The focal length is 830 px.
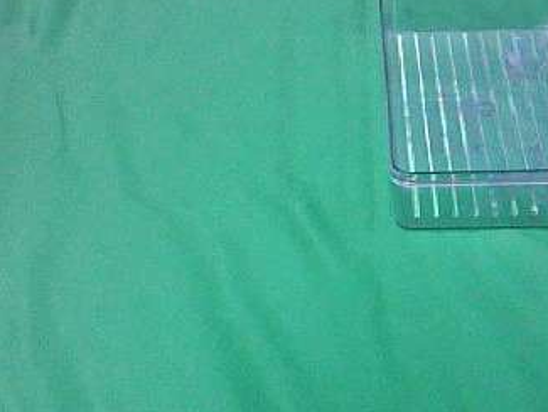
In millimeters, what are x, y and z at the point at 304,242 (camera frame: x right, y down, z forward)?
(17, 20, 455)

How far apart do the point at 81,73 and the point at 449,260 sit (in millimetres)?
276

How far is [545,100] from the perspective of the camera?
20.35 inches

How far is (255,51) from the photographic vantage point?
0.56 metres

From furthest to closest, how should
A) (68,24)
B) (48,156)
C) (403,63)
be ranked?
(68,24)
(403,63)
(48,156)

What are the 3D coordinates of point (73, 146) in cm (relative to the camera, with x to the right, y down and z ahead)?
(-12.2, -3.6, 51.5)

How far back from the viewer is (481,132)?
50.1cm

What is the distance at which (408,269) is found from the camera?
43.9 centimetres

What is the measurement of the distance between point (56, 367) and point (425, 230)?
205 millimetres

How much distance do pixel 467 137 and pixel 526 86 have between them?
0.204 ft

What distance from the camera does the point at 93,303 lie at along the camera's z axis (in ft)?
1.44

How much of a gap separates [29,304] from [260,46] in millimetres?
236

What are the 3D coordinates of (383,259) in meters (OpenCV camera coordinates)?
(0.059, 0.029, 0.445)

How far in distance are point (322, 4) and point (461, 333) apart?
11.12 inches

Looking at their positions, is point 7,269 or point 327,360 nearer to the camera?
point 327,360

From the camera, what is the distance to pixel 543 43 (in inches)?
21.73

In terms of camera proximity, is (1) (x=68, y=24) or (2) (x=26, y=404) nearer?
(2) (x=26, y=404)

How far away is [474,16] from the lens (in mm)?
565

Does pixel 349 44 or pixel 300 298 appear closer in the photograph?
pixel 300 298

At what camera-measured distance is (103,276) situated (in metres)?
0.45

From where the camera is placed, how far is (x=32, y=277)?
0.45 metres

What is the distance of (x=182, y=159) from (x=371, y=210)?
119 millimetres

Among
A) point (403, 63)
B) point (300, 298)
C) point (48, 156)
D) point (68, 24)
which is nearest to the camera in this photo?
point (300, 298)
